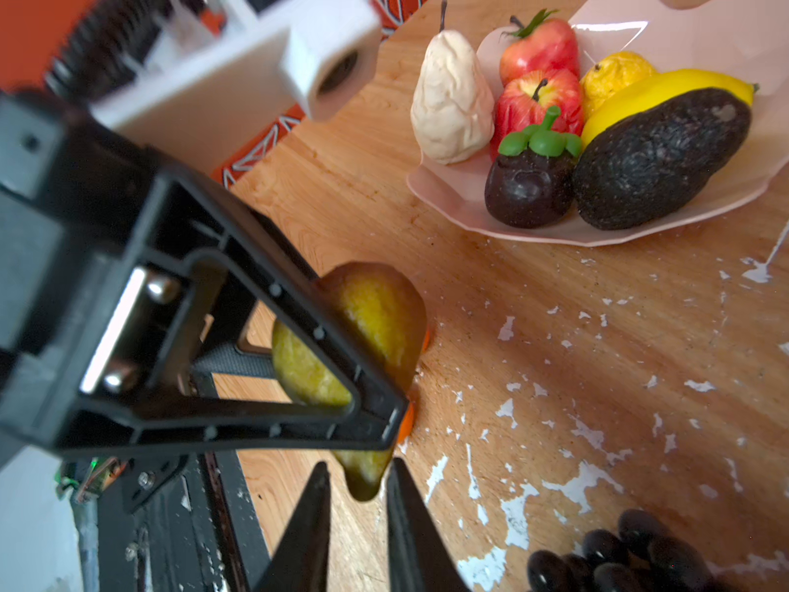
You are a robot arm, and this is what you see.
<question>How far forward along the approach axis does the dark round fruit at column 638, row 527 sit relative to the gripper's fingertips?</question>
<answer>Looking down the gripper's axis, the fingertips are behind the dark round fruit at column 638, row 527 by 2.7 cm.</answer>
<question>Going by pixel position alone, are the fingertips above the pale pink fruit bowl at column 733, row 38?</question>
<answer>No.</answer>
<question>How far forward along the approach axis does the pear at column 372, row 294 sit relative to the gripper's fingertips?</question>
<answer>Looking down the gripper's axis, the fingertips are behind the pear at column 372, row 294 by 3.2 cm.</answer>
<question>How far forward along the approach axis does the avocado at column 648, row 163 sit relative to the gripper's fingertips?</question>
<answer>Looking down the gripper's axis, the fingertips are behind the avocado at column 648, row 163 by 11.5 cm.</answer>
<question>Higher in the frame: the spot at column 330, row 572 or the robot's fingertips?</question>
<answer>The robot's fingertips are higher in the frame.</answer>
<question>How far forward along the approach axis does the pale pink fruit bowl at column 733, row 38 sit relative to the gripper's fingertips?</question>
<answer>Looking down the gripper's axis, the fingertips are behind the pale pink fruit bowl at column 733, row 38 by 21.9 cm.</answer>
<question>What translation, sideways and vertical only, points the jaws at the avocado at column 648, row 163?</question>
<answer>For a straight-on approach to the avocado at column 648, row 163, shift the end effector 14.4 cm right and 6.6 cm up.</answer>
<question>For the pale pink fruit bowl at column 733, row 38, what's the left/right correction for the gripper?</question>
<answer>The horizontal offset in the image from the tool tip to the pale pink fruit bowl at column 733, row 38 is 25.9 cm right.</answer>
